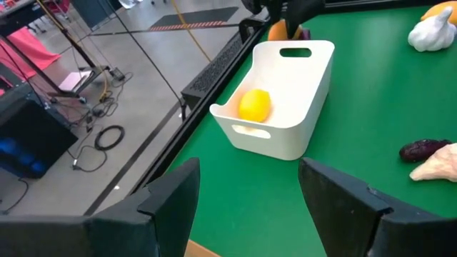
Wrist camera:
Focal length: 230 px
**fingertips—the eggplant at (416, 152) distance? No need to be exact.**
Roughly 27 cm.

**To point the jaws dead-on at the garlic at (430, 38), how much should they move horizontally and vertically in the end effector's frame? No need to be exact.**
Right: 32 cm, up: 7 cm.

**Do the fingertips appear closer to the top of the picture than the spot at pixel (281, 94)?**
No.

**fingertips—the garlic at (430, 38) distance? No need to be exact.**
Roughly 45 cm.

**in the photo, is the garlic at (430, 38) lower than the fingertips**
No.

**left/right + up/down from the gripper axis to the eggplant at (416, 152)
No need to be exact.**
Right: 21 cm, down: 6 cm.

